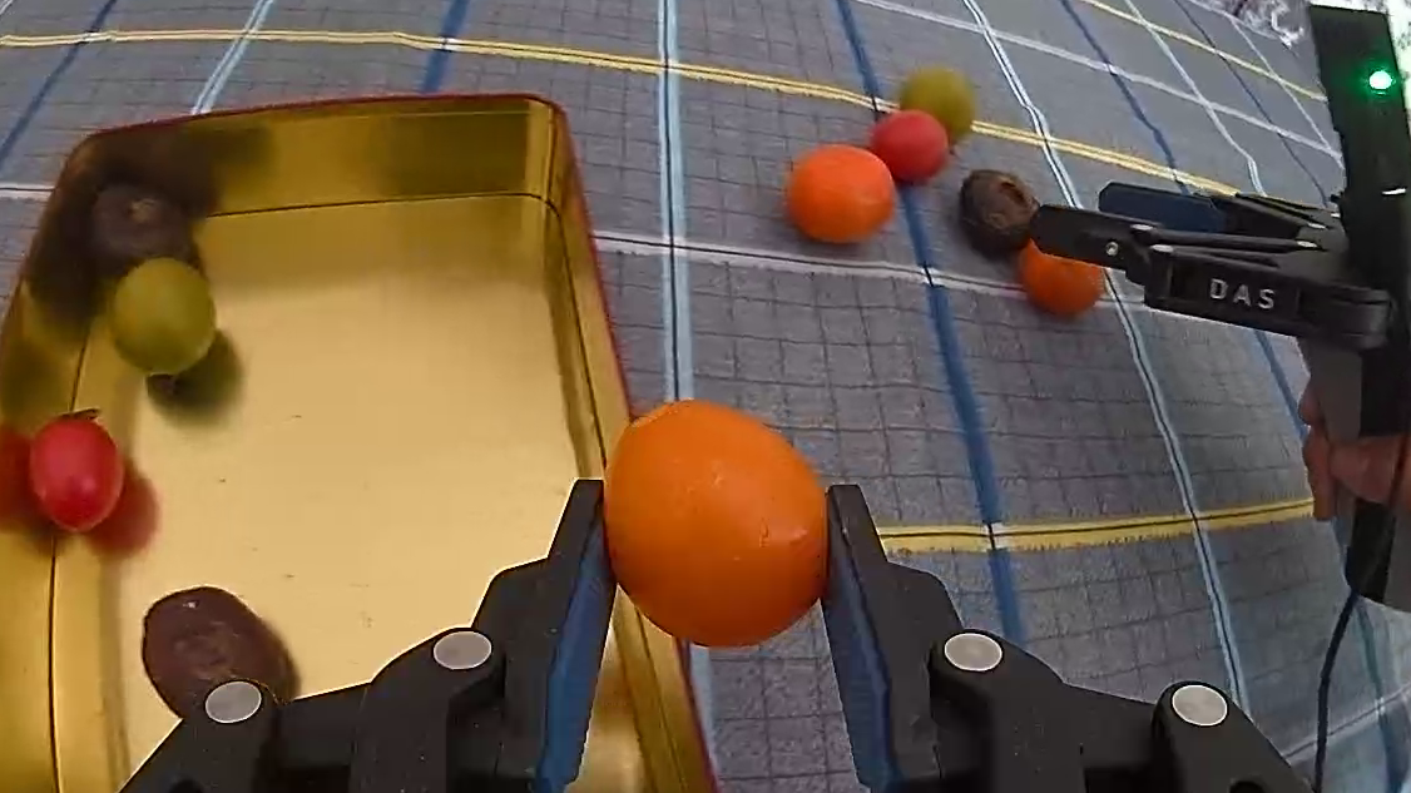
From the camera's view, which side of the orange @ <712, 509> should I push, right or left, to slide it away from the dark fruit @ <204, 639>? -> left
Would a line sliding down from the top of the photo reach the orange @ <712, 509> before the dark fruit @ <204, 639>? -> yes
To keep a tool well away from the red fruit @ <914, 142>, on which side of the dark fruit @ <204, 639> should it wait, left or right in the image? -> left
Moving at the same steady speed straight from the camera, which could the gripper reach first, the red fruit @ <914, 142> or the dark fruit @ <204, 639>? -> the dark fruit
